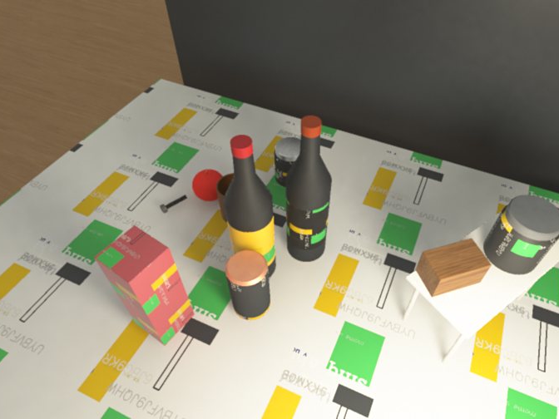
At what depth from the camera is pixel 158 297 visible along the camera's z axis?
0.612 m

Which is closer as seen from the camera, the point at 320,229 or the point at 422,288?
the point at 422,288

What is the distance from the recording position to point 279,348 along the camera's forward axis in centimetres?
68.0

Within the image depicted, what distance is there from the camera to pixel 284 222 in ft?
2.814

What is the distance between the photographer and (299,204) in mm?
672

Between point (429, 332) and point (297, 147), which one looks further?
point (297, 147)

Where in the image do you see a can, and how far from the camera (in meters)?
(249, 284), 0.626 meters

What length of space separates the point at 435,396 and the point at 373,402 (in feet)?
0.317

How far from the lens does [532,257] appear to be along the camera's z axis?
0.545 metres

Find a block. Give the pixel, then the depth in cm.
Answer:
(452, 267), 54.3 cm

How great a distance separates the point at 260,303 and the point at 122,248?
23.2 centimetres

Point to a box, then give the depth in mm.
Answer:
(147,283), 575 mm

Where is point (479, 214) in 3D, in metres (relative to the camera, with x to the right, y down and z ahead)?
(0.430, 0.010, 0.859)

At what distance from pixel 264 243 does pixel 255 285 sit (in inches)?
3.20

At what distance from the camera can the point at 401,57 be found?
37.62 inches

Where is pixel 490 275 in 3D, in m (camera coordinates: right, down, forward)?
(0.311, 0.098, 0.587)

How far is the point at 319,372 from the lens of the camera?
2.141 feet

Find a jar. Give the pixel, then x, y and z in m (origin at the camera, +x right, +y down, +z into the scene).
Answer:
[523, 234], at (0.325, 0.034, 0.528)

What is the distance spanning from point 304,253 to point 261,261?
144mm

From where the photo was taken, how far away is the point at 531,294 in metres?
0.728

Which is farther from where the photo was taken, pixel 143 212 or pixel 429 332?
pixel 143 212
